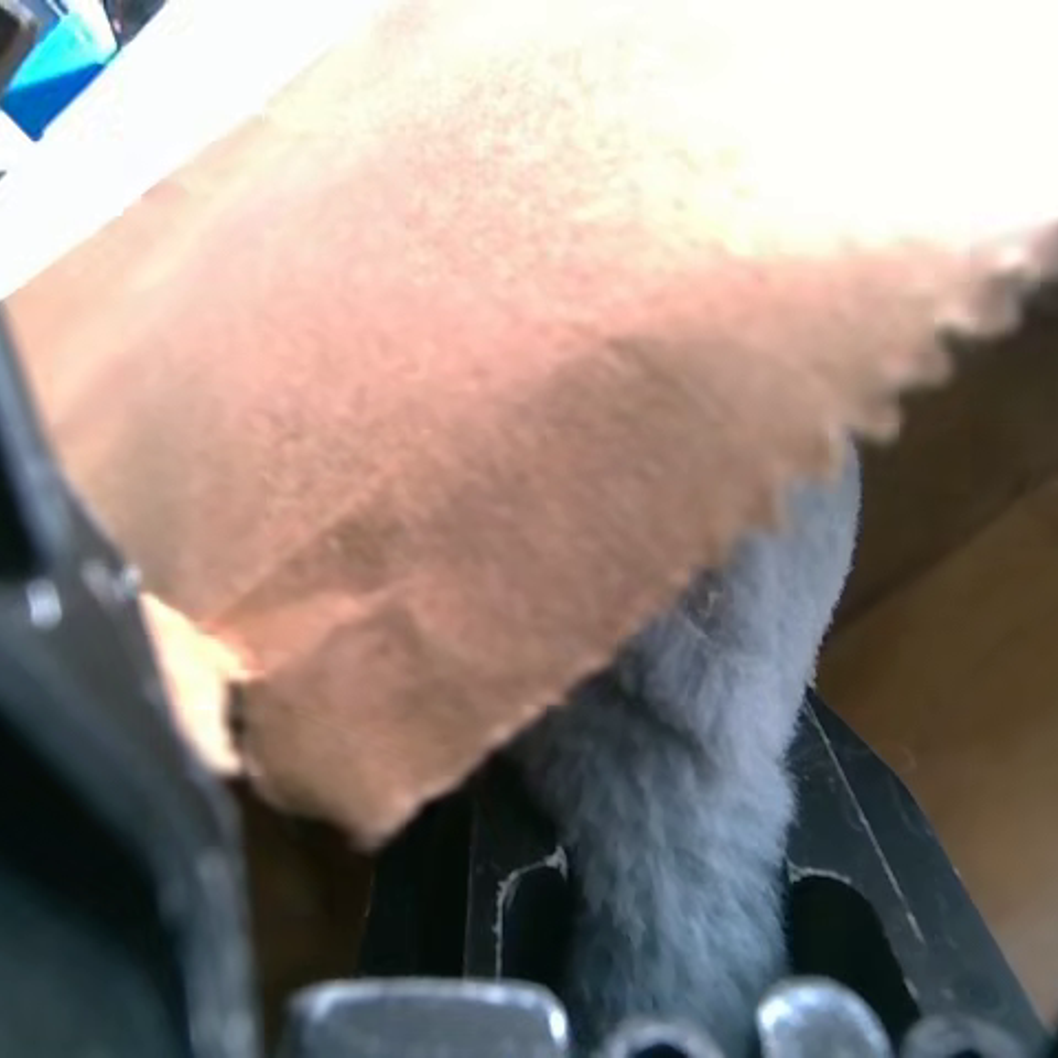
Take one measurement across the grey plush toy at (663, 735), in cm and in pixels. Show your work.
True size ≈ 1.8 cm
Endpoints: (546, 716), (785, 756)
Size in the image = √((785 - 546)² + (756 - 716)²) = 242 px
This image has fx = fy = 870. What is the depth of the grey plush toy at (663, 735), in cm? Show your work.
Depth = focal length × true size / size in the image = 870 × 1.8 / 242 = 6.5 cm
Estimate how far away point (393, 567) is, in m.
0.061
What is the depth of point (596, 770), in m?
0.061
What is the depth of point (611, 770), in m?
0.061
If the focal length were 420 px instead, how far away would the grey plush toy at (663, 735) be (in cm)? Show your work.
Depth = focal length × true size / size in the image = 420 × 1.8 / 242 = 3.1 cm
